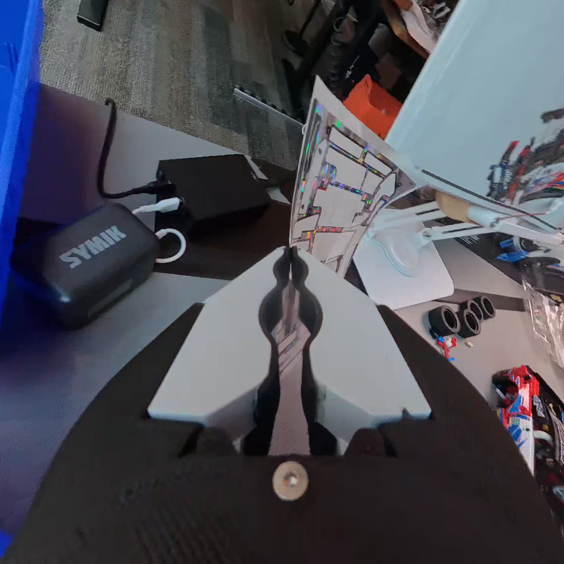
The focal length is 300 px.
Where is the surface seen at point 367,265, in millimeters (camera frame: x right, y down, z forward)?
(120, -22, 410)

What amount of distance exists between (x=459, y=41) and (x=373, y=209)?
4.65 inches

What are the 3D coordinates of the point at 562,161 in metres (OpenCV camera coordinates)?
(0.255, -0.109, 0.258)

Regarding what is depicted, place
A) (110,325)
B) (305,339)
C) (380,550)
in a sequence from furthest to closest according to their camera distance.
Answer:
(110,325) > (305,339) > (380,550)

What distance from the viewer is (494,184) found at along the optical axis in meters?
0.242

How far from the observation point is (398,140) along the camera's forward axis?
217 mm

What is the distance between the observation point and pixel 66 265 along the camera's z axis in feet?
0.586

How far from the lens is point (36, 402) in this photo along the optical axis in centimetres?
19.3

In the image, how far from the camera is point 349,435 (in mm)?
70

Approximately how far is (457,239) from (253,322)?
2.080ft

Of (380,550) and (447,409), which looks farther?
(447,409)

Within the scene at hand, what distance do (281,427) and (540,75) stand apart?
1.072ft

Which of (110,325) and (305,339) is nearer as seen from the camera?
(305,339)

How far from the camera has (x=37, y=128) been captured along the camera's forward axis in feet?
0.868

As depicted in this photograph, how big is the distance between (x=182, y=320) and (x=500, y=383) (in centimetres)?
53.2

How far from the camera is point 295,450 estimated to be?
262mm

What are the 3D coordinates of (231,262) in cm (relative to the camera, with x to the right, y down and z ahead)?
(-5.0, -1.9, 30.8)

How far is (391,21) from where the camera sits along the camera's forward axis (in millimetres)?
1281

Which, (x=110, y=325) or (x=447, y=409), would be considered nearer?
(x=447, y=409)

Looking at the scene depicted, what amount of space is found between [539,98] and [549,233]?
0.209 meters

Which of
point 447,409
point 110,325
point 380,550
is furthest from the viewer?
point 110,325

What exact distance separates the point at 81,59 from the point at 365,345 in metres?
1.596

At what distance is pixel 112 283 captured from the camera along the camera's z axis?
0.195 m
